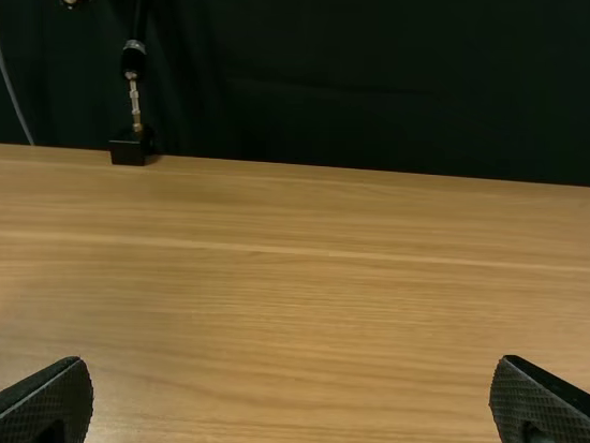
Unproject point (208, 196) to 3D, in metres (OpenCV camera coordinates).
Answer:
(-0.106, -0.030, 0.509)

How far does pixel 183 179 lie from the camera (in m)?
0.547

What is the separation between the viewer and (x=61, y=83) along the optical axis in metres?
0.666

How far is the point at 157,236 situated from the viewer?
425mm

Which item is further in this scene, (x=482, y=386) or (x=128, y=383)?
(x=482, y=386)

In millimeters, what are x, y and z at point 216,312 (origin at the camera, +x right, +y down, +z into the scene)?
(-64, 74, 334)

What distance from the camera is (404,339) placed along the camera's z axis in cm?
32.3

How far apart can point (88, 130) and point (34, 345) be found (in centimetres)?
51.0

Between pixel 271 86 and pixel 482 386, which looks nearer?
pixel 482 386

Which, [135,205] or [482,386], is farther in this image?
[135,205]

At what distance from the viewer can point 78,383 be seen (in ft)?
0.293

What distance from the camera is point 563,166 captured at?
731mm

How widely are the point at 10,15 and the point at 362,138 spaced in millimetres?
578

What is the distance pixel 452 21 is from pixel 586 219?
1.111 feet

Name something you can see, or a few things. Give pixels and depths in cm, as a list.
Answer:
- table (327, 301): 35.6 cm

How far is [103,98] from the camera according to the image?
0.678 m

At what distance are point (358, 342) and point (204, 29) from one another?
0.535 metres

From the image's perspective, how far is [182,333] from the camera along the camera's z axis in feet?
1.021
